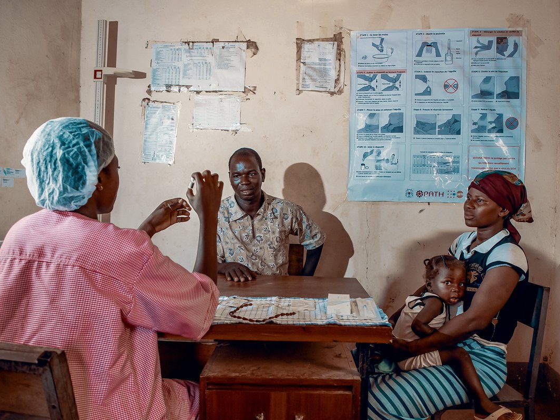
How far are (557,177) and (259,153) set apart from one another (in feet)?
7.50

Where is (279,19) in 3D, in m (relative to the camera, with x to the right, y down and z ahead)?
(0.00, -1.50, 3.26)

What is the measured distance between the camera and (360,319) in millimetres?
1505

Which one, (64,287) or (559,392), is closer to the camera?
(64,287)

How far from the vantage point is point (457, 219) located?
3.21m

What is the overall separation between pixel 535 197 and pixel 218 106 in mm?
2564

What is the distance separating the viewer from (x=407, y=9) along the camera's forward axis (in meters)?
3.15

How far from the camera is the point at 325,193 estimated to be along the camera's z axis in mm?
3313

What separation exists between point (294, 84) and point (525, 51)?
5.75 feet

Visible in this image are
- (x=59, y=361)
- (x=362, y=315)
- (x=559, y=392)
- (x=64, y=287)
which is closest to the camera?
(x=59, y=361)

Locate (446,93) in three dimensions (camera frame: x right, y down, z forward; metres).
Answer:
(1.28, -0.90, 3.15)

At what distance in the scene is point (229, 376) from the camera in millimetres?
1482

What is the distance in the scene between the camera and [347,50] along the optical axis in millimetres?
3218

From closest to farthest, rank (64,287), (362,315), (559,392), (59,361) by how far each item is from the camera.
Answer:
(59,361) < (64,287) < (362,315) < (559,392)

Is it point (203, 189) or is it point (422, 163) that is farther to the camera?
point (422, 163)

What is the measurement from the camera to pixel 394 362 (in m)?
1.84

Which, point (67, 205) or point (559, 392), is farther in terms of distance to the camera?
point (559, 392)

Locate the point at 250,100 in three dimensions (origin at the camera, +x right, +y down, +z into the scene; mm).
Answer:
(-235, -884, 3319)

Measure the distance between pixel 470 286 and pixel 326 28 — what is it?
7.38 ft

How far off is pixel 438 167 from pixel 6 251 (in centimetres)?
287

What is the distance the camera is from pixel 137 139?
3457 millimetres

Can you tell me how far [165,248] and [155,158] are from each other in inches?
29.8

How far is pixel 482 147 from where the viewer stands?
3.14 meters
